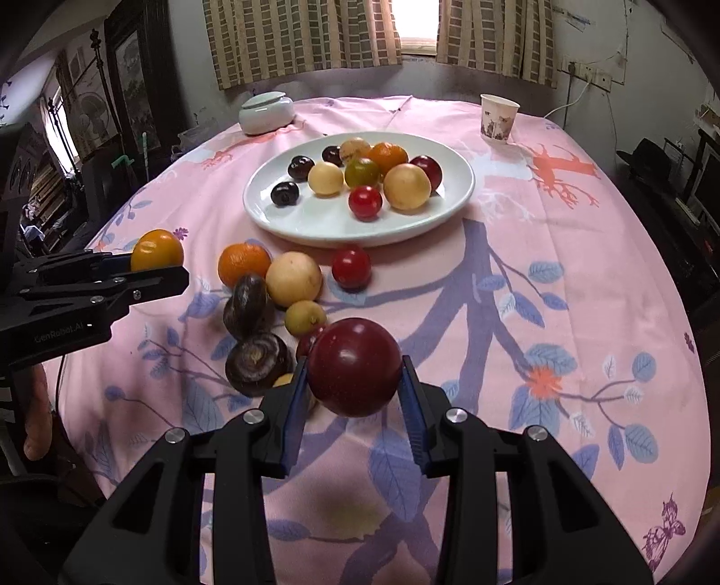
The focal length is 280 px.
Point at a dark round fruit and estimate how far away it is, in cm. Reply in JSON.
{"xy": [353, 362], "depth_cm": 9.7}
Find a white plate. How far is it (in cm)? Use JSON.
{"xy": [318, 222], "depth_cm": 26.6}
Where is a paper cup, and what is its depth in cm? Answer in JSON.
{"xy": [498, 110], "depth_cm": 34.3}
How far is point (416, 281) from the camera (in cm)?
21.5
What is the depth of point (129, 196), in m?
1.35
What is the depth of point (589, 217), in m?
0.24
